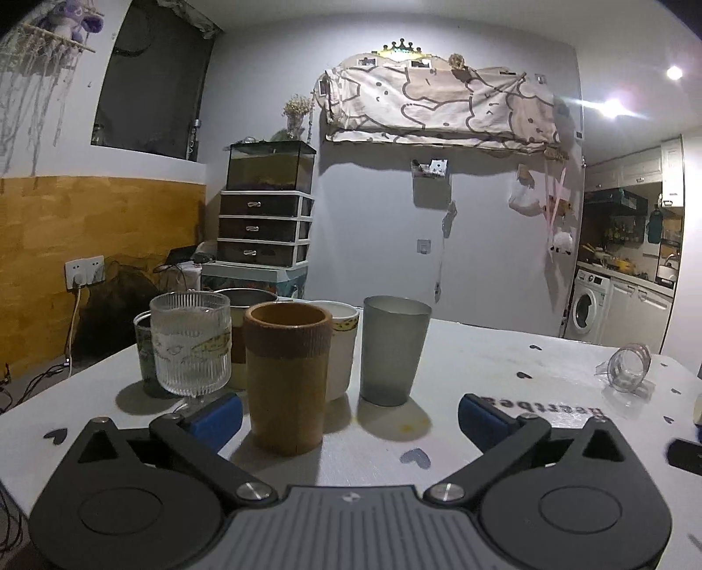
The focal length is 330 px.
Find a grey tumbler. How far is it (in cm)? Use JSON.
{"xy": [395, 323], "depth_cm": 32.7}
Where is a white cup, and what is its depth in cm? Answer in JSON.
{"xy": [345, 315], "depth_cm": 33.8}
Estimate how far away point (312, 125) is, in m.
1.180
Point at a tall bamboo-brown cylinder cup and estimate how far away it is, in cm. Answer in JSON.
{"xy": [286, 337], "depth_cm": 22.9}
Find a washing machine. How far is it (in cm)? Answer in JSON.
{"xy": [591, 293], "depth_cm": 238.5}
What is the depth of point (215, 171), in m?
1.305
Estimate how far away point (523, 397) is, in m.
0.392
